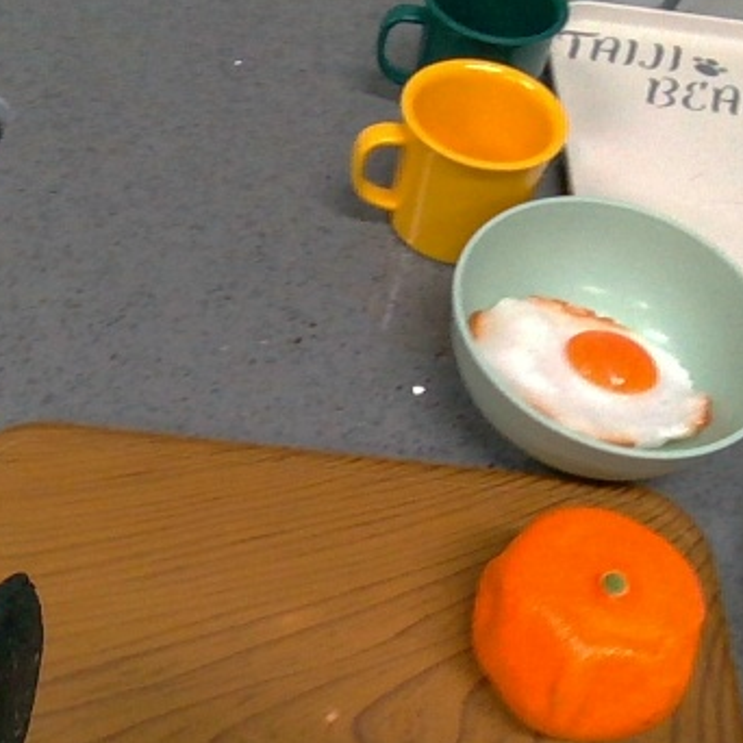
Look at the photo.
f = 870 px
Must the orange @ (x=589, y=607) travel right to line up horizontally with the gripper, which stays where it is? no
Would the fingertips undershoot the level of the orange @ (x=589, y=607) were the gripper moved 10 inches forward along its axis? no
